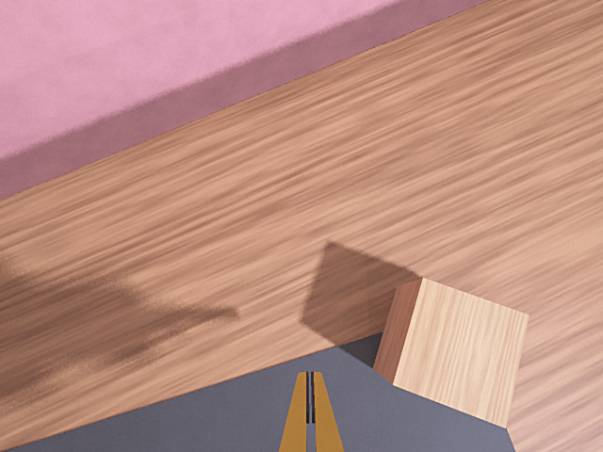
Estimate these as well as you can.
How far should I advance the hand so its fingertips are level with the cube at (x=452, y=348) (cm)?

0.8

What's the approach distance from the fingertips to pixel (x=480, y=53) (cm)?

15.7

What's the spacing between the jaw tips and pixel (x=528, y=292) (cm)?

15.7

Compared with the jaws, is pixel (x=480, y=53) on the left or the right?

right

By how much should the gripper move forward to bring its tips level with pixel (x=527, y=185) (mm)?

105

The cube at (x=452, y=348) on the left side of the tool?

no

